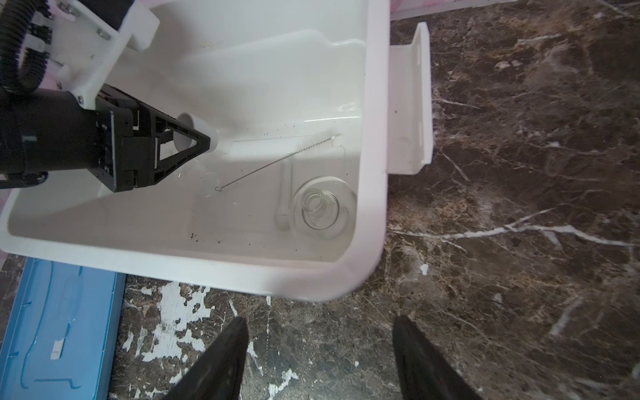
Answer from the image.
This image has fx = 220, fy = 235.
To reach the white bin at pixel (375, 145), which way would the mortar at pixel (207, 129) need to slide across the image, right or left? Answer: right
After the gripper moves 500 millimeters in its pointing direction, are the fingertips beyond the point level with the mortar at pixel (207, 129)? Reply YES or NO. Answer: YES.
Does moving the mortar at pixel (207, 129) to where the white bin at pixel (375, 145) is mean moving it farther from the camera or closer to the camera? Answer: closer
